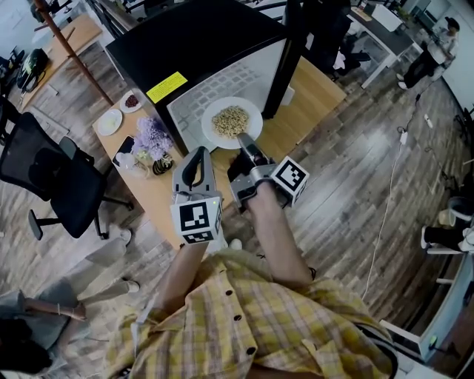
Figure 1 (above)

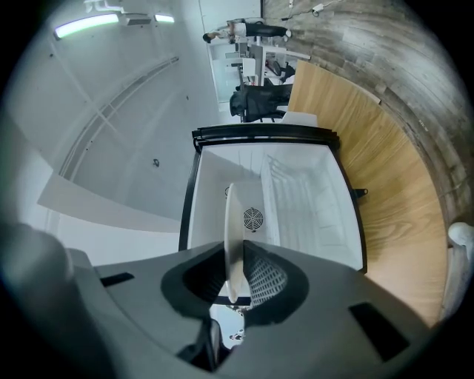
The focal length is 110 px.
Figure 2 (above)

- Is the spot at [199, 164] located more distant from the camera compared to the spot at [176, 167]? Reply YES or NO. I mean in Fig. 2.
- NO
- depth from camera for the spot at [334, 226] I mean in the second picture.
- I'd estimate 10.5 inches.
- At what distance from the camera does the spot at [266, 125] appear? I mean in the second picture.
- Somewhere near 11.2 inches.
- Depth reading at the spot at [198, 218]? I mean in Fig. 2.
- The camera is 9.9 inches from the spot at [198, 218].
